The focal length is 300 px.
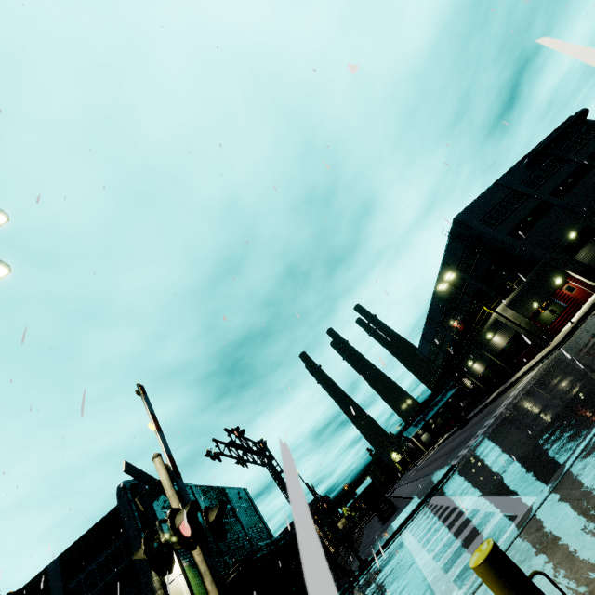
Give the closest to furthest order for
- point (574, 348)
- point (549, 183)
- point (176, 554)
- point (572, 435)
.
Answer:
point (572, 435) → point (574, 348) → point (176, 554) → point (549, 183)

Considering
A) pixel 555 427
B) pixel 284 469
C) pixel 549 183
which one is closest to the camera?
pixel 284 469

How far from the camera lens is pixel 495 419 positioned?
20172mm

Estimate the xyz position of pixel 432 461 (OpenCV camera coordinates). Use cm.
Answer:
(1867, 2265, 4106)

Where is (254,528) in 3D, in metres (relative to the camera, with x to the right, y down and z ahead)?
(-5.64, 30.12, 38.78)

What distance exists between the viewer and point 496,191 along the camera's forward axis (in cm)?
3647

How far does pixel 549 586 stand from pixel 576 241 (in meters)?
39.2

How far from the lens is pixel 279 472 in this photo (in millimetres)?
20906

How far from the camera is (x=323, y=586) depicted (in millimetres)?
268

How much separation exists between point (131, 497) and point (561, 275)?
144ft

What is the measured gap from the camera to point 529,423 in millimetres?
11492

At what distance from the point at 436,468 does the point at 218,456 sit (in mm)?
23791

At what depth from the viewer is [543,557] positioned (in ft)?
12.6

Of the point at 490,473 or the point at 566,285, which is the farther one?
the point at 566,285

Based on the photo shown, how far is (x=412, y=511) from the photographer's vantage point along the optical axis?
1744cm

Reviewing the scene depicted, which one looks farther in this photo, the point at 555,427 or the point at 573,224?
the point at 573,224

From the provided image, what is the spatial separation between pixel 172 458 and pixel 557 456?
8841 mm

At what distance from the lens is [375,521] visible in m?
50.1

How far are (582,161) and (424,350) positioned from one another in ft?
136

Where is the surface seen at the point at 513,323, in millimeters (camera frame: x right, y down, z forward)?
(19277, 2280, 26531)

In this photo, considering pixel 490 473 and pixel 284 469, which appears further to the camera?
pixel 490 473

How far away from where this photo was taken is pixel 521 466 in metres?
8.45

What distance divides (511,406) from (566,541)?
60.7 feet
